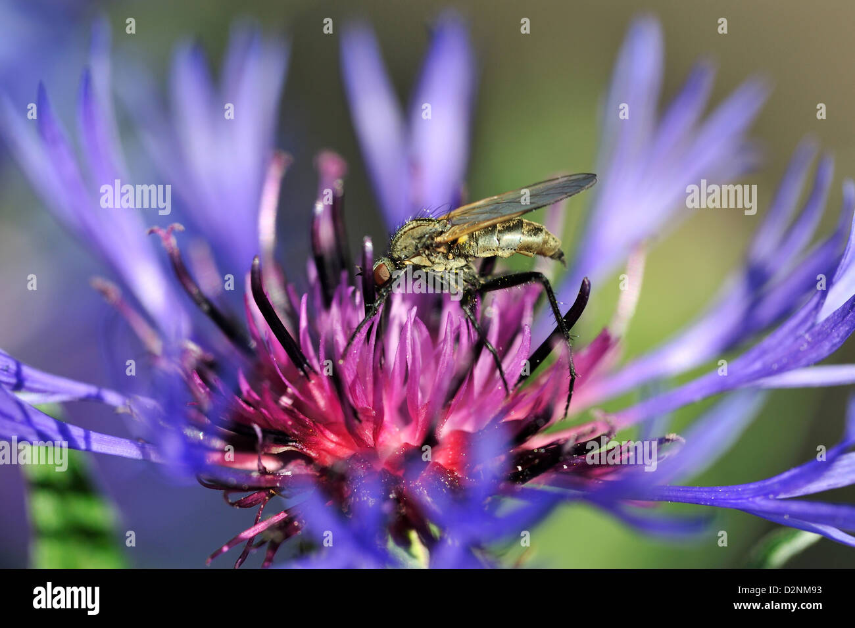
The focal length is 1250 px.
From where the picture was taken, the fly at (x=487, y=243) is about 6.2 cm away.
